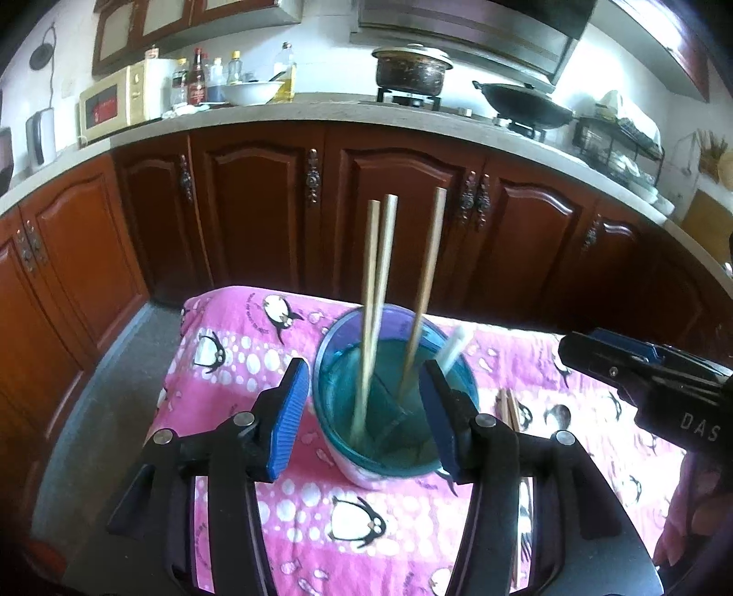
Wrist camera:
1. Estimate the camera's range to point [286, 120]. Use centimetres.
57.1 centimetres
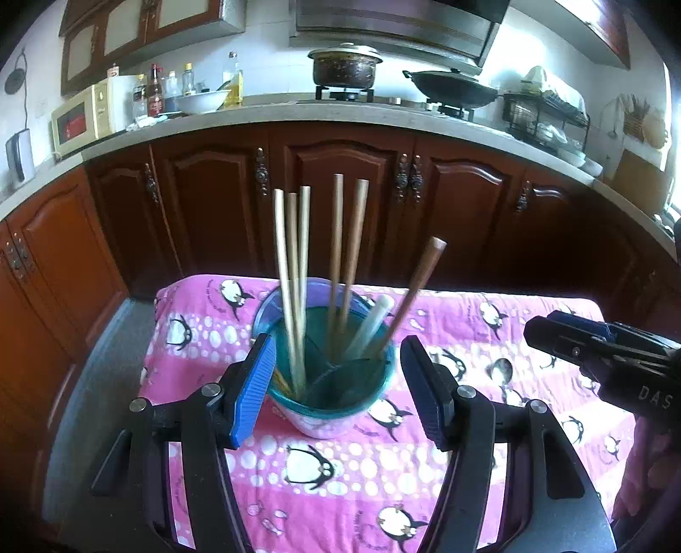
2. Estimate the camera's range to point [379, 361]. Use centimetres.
21.6 centimetres
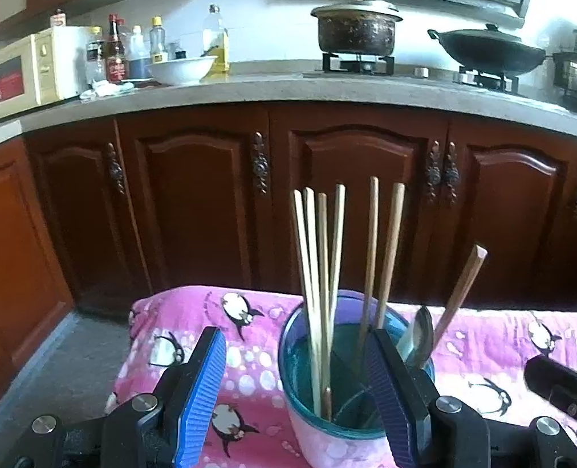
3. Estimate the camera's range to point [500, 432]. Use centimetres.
6.8 centimetres
